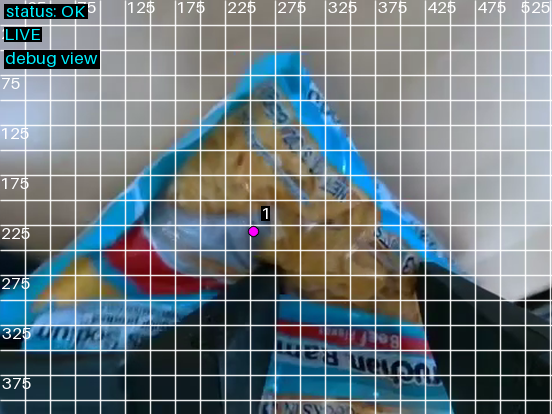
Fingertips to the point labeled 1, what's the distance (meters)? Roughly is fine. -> 0.03 meters
